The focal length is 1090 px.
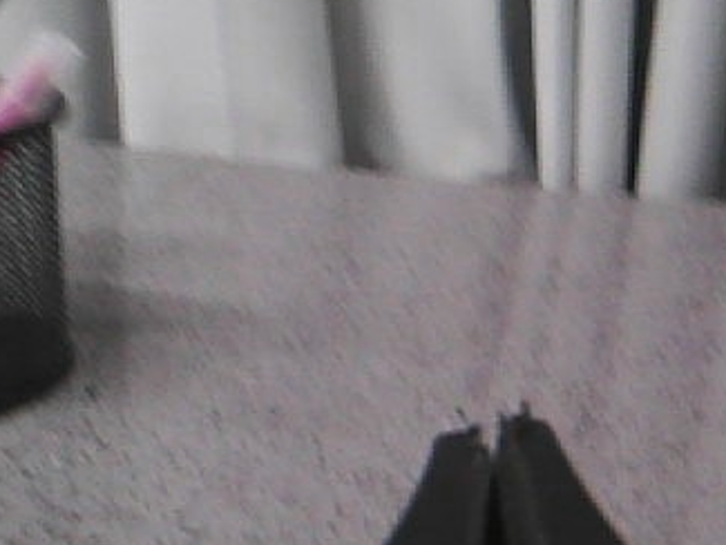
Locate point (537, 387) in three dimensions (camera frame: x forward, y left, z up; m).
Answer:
(0.395, -0.063, -0.042)

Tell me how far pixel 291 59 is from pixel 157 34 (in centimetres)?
7.9

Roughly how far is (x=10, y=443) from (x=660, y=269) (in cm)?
29.0

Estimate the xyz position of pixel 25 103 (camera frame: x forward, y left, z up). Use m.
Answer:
(0.385, 0.113, 0.057)

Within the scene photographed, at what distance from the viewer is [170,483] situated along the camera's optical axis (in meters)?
0.338

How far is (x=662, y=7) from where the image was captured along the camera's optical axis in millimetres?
588

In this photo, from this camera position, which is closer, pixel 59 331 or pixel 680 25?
pixel 59 331

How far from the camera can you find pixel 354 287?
47.5cm

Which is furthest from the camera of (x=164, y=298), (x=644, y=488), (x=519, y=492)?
(x=164, y=298)

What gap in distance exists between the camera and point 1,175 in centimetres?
35.9

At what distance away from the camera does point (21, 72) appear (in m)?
0.389

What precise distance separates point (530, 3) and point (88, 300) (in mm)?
304

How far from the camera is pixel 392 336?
43.2 cm

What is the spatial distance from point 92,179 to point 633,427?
0.334m

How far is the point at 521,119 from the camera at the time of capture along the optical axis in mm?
638

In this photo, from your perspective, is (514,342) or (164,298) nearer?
(514,342)

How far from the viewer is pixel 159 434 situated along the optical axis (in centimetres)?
36.3

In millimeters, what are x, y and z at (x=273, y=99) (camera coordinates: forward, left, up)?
(632, 51, 99)

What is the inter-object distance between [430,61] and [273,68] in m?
0.091

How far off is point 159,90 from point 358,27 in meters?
0.121

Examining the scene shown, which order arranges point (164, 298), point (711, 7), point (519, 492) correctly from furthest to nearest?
point (711, 7), point (164, 298), point (519, 492)

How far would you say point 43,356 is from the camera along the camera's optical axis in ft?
1.274

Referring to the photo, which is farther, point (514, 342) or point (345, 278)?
point (345, 278)
